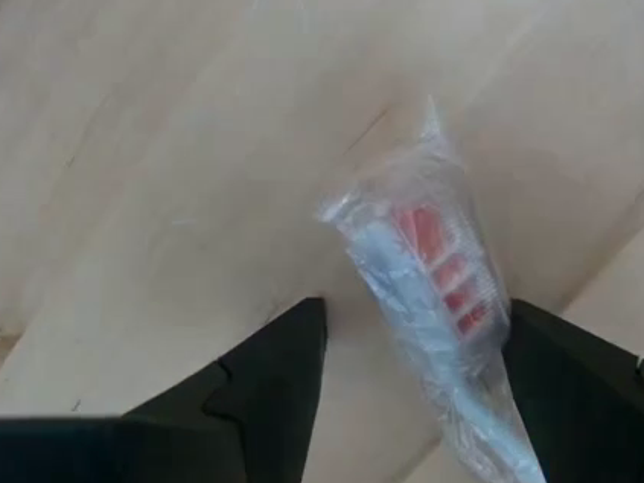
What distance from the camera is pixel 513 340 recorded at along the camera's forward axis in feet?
0.312

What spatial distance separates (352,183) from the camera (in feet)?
0.322

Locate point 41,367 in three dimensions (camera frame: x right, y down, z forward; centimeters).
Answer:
(-6.2, 2.8, 11.5)

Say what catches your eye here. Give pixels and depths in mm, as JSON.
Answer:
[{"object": "red-and-white toothbrush", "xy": [430, 303], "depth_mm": 94}]

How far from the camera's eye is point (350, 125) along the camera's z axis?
0.096 metres

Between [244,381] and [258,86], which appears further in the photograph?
[258,86]

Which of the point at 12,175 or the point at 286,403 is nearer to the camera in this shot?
the point at 286,403

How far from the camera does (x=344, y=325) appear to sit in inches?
4.19

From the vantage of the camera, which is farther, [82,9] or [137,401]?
[137,401]

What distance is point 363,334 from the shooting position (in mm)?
106

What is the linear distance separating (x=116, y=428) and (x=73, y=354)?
8.6cm

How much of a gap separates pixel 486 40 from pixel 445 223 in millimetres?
35

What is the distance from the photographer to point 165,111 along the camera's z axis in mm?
98

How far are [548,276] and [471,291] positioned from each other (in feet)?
0.065

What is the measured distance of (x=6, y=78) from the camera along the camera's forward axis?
99 mm

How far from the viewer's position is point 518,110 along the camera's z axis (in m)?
0.092

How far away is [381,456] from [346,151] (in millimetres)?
71

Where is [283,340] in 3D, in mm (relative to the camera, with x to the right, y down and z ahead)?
(-6, 17, 85)
